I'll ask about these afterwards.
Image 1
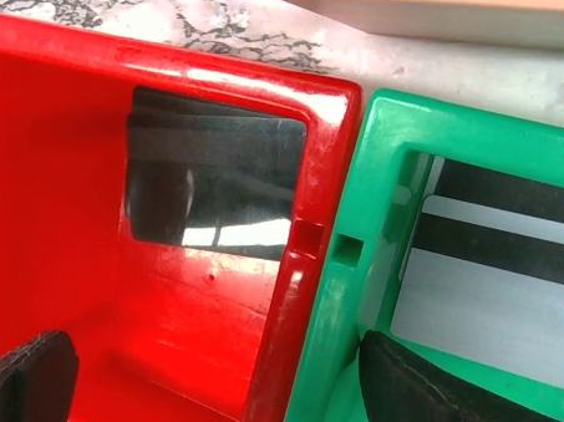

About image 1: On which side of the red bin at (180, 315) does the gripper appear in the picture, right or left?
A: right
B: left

A

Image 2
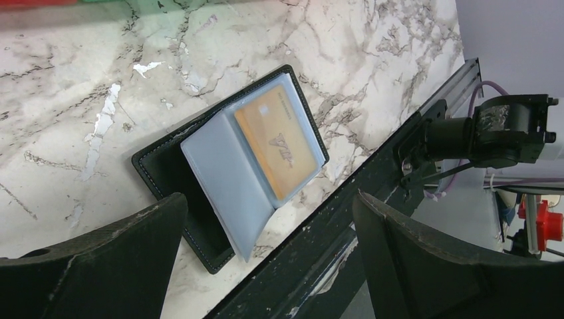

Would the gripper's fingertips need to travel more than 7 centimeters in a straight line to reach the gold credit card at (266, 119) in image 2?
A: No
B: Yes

B

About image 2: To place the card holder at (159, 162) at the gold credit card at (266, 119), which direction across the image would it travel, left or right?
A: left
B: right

B

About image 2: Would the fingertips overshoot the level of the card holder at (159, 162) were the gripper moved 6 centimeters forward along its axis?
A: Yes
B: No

A

